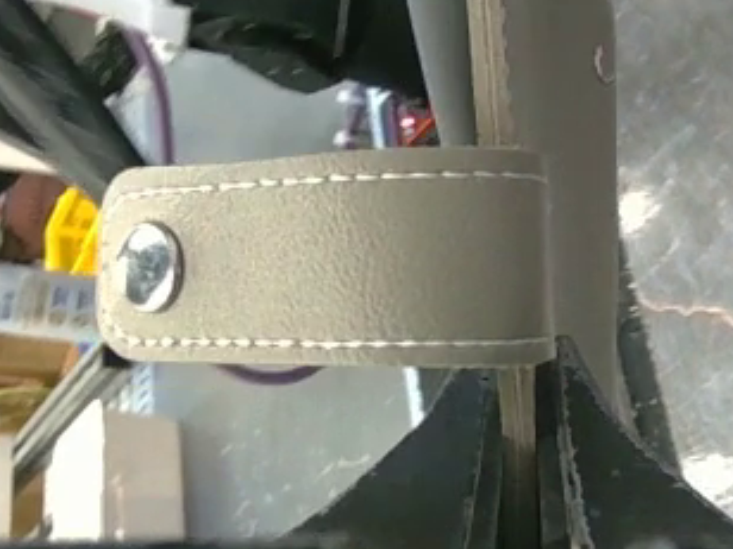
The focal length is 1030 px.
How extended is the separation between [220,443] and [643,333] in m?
0.393

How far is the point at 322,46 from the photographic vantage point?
46.9 cm

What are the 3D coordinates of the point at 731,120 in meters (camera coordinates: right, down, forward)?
(0.141, -0.060, 0.378)

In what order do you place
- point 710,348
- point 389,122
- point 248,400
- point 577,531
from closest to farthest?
1. point 577,531
2. point 710,348
3. point 389,122
4. point 248,400

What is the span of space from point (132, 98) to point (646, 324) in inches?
27.90

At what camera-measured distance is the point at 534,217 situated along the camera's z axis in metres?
0.103

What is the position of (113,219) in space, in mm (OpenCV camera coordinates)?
(-26, -6, 116)

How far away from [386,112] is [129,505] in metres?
0.336

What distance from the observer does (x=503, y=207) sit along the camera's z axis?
102mm

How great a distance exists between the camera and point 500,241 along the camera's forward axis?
0.333 ft

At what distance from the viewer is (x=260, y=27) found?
453 millimetres

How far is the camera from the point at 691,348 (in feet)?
1.252

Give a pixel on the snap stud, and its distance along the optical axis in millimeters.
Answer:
[151,267], 112 millimeters

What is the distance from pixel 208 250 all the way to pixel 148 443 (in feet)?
2.236

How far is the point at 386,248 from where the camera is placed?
0.333 feet

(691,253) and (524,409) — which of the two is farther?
(691,253)

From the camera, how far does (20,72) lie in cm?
13.4

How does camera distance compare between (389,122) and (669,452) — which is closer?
(669,452)
